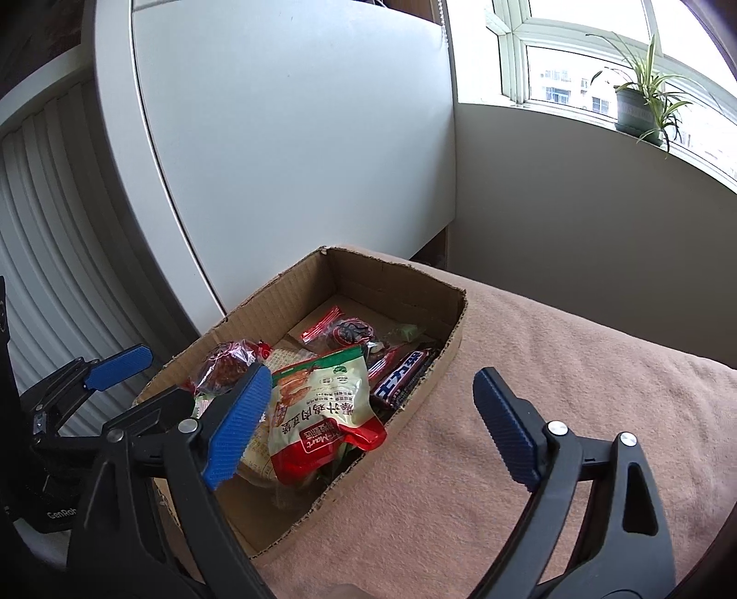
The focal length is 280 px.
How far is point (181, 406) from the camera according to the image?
0.374 feet

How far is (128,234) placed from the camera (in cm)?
27.0

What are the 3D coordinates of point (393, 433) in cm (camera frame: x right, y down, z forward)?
(1.6, 9.4, 17.0)

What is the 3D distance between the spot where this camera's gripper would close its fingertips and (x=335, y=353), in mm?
86

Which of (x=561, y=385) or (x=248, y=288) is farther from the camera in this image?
(x=248, y=288)

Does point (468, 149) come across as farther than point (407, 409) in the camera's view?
Yes

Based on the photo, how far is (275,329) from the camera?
0.910 feet

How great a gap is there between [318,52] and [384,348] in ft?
1.20

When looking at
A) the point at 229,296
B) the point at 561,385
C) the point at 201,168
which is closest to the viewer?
the point at 561,385

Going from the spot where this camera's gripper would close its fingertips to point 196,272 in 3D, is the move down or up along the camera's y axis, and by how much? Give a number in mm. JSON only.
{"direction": "up", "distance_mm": 57}

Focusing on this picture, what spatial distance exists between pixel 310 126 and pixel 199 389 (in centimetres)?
31.8

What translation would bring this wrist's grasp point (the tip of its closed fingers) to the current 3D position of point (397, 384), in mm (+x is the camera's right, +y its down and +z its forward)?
(18, 29, 60)

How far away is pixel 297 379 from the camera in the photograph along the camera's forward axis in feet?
0.62

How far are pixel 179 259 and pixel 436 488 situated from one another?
0.986ft

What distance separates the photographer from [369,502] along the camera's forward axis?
0.16 metres

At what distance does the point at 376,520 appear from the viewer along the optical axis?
148 mm

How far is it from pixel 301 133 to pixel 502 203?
1.714ft

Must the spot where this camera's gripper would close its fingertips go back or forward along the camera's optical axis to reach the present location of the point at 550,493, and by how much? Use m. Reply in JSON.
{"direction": "back", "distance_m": 0.085}

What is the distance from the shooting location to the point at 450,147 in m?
0.60

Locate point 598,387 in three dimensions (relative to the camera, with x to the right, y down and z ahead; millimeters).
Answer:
(206, 87, 183)

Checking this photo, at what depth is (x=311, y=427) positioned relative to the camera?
0.14m

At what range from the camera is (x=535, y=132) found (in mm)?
472

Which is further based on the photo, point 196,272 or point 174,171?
point 196,272

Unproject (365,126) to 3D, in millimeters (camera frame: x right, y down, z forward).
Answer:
(-7, -252, 381)

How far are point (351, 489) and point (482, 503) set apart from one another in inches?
3.73

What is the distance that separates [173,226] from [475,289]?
327 mm

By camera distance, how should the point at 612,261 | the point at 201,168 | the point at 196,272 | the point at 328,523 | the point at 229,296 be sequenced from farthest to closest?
the point at 612,261 > the point at 229,296 > the point at 196,272 > the point at 201,168 > the point at 328,523
